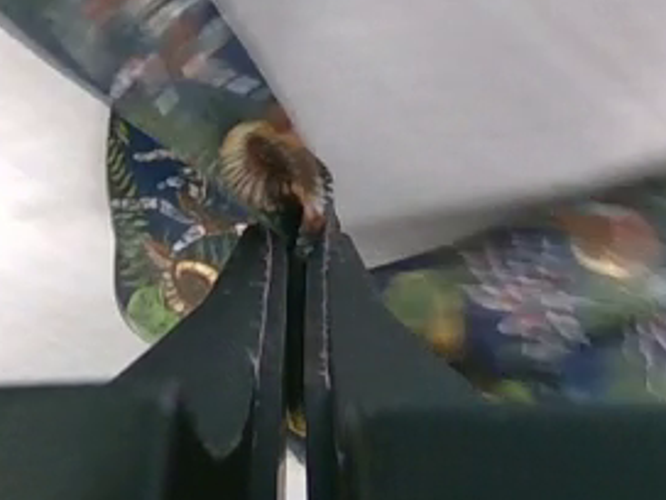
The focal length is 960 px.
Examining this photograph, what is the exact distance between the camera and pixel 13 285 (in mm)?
213

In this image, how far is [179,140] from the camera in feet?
0.502

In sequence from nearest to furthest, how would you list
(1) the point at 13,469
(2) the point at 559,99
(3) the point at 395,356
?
1. (1) the point at 13,469
2. (3) the point at 395,356
3. (2) the point at 559,99

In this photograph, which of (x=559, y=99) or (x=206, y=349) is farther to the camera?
(x=559, y=99)

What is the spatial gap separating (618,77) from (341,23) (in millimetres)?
76

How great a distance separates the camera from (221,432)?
2.94 inches

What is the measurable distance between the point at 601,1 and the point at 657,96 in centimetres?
3.4

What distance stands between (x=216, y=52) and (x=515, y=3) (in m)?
0.102

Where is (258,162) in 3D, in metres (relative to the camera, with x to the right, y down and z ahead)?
(-0.012, -0.014, 0.148)

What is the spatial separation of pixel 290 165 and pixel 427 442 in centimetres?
10.8

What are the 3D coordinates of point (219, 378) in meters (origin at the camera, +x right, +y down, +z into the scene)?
(-0.010, 0.012, 0.089)

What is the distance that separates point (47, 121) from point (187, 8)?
7.4 centimetres

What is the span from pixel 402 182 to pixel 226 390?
150 millimetres

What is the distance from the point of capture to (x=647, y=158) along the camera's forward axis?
0.826 feet

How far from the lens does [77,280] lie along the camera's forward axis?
8.55 inches

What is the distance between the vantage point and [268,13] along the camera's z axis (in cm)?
20.0

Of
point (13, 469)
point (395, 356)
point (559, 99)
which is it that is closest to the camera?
point (13, 469)

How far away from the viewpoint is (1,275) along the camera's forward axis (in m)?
0.211

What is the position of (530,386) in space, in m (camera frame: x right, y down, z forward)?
(0.050, 0.034, 0.251)

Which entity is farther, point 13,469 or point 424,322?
point 424,322

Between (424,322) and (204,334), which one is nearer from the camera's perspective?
(204,334)

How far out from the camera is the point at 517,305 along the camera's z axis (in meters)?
0.243

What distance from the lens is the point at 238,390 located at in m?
0.088
